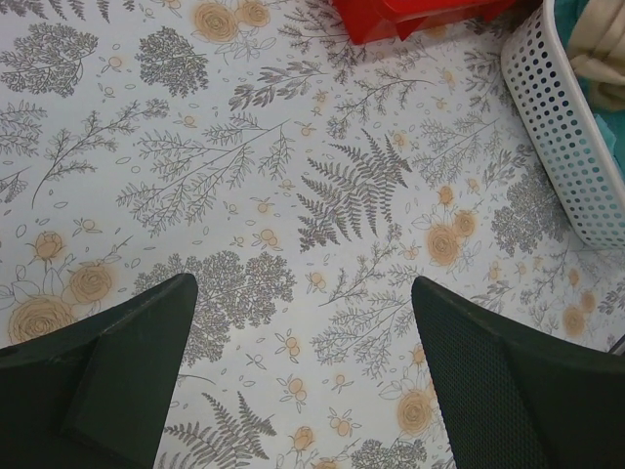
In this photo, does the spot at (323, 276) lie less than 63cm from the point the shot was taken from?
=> Yes.
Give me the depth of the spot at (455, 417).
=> 10.5cm.
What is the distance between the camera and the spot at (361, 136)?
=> 38.9cm.
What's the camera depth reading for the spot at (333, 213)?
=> 36.4cm.
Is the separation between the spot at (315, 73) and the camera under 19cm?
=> No.
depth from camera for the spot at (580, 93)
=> 39.5cm.
